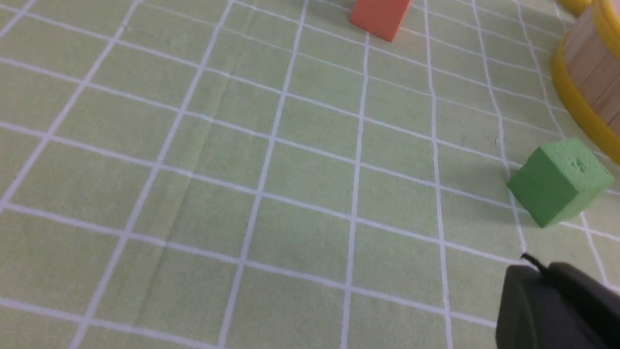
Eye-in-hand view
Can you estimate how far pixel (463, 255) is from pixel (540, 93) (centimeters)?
Somewhere around 19 centimetres.
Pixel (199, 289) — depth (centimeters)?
It's roughly 21 centimetres from the lens.
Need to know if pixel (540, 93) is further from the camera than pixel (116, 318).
Yes
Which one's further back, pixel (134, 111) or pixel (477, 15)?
Pixel (477, 15).
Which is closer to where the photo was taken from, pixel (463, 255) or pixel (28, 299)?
Pixel (28, 299), it seems.
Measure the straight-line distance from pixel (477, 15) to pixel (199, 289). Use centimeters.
Approximately 36 centimetres.
